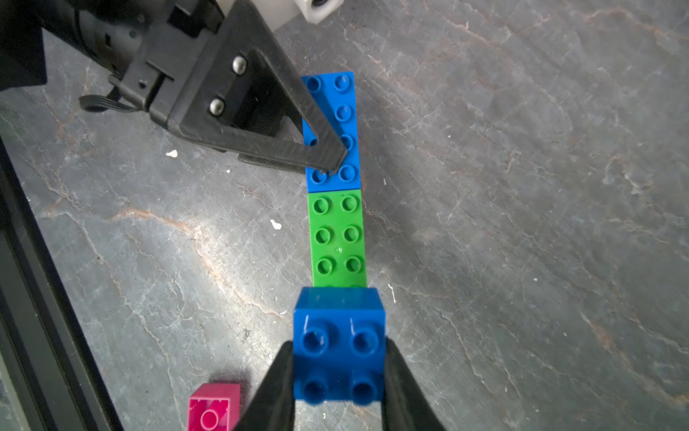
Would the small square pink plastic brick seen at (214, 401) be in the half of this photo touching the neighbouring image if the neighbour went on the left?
yes
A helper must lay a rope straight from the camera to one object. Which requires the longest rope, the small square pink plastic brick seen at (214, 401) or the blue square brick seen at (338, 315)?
the small square pink plastic brick
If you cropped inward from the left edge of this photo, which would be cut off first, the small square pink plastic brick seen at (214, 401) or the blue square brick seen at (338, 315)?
the small square pink plastic brick
